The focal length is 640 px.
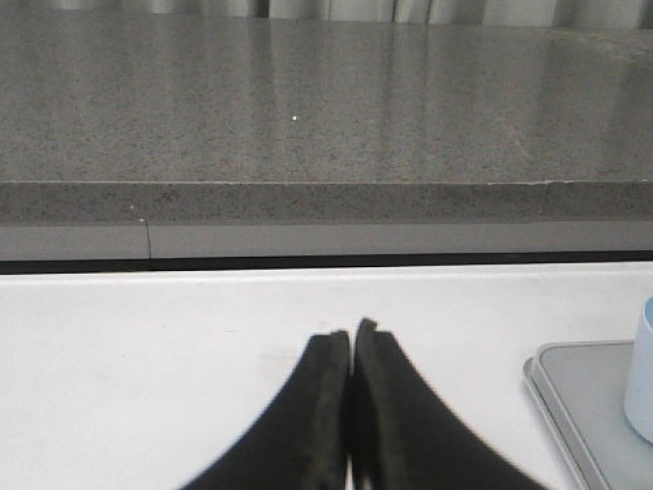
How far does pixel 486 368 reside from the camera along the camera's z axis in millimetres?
518

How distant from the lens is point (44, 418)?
0.461 meters

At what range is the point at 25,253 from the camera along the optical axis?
0.606 metres

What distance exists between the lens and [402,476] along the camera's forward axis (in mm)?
73

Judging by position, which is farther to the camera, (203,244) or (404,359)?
(203,244)

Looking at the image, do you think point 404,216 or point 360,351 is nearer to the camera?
point 360,351

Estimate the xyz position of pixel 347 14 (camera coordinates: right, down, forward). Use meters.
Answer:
(0.037, -0.408, 1.124)

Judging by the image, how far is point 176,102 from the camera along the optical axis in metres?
0.734

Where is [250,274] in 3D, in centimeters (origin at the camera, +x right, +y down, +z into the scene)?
(-7.2, 2.8, 61.7)

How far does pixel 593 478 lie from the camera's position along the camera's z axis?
39.5 cm

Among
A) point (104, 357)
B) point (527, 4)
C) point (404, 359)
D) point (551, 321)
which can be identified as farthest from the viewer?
point (527, 4)

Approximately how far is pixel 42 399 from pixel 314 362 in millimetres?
430

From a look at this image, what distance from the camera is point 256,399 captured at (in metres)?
0.483

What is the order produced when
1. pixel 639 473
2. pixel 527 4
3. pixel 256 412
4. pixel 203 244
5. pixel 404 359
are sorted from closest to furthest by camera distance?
1. pixel 404 359
2. pixel 639 473
3. pixel 256 412
4. pixel 203 244
5. pixel 527 4

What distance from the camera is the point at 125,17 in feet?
3.486

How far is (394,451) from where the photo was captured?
0.079 m

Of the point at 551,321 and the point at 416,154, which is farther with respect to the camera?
the point at 416,154

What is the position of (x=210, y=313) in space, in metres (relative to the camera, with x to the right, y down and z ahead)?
(-0.101, 0.060, 0.565)

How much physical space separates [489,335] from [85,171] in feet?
1.261

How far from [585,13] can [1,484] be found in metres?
1.189

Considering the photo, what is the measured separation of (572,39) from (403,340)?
0.774m

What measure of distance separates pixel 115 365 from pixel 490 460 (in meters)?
0.474

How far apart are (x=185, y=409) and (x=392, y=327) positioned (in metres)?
0.187
